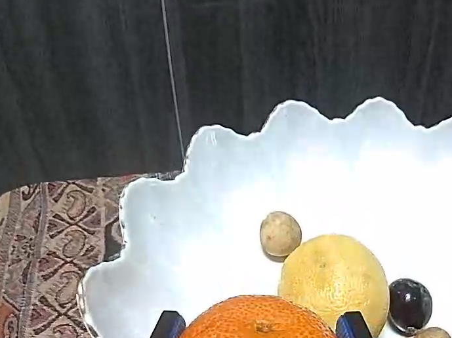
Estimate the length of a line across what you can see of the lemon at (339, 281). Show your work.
True size ≈ 5.2 cm
Edge pixels: (292, 252), (387, 311)
Size in pixels = √((387 - 292)² + (311 - 252)²) = 112 px
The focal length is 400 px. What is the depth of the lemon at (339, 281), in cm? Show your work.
Distance = focal length × true size / size in pixels = 400 × 5.2 / 112 = 18.6 cm
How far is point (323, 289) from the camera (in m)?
0.170
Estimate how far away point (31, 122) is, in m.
0.580
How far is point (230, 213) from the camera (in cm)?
24.2
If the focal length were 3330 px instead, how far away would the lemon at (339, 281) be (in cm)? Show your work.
Distance = focal length × true size / size in pixels = 3330 × 5.2 / 112 = 154.6 cm
